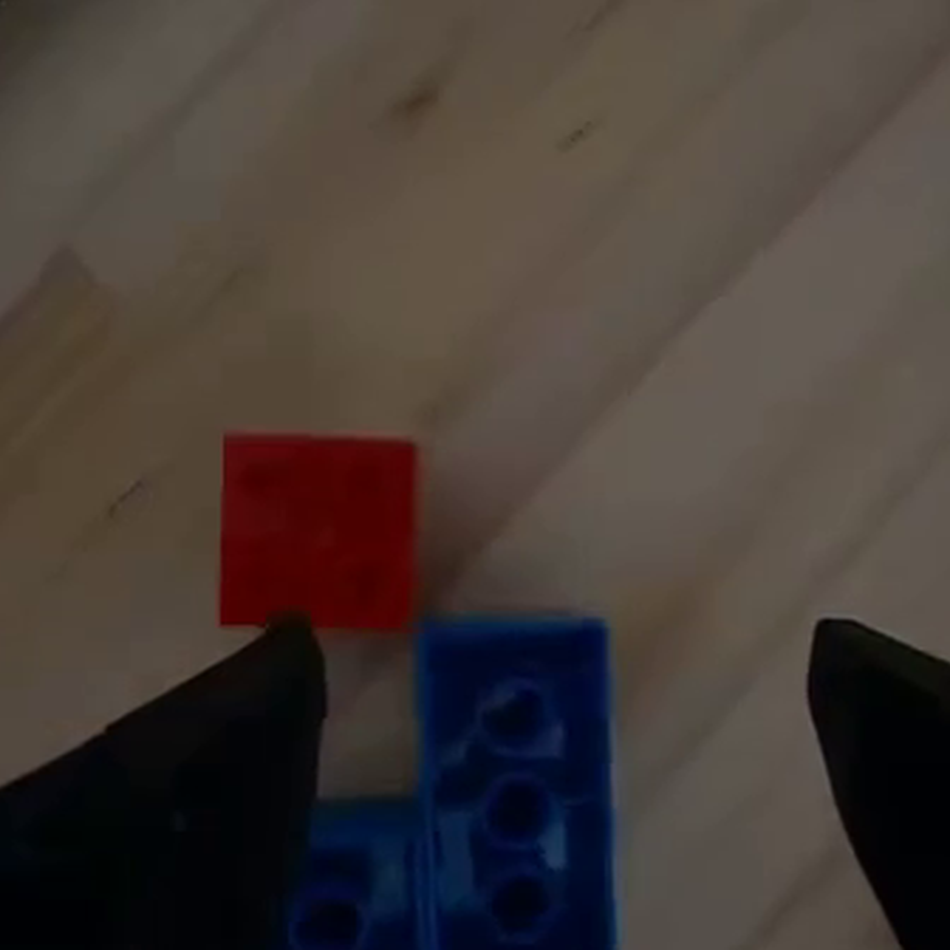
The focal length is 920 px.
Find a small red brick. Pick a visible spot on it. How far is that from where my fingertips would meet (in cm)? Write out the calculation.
Where the fingertips would meet: pixel (583, 671), depth: about 11.0 cm
Small red brick: pixel (318, 527), depth: about 15.0 cm
Ahead = object depth - fingertip depth = 15.0 - 11.0 = 4.0 cm
Right of the fingertips: about -4.0 cm
Down from the fingertips: about -1.7 cm
Straight-line distance = sqrt(ahead^2 + right^2 + down^2) = sqrt(4.0^2 + (-4.0)^2 + (-1.7)^2) = 5.9 cm
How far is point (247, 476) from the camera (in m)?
0.148
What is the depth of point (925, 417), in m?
0.182
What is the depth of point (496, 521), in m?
0.173
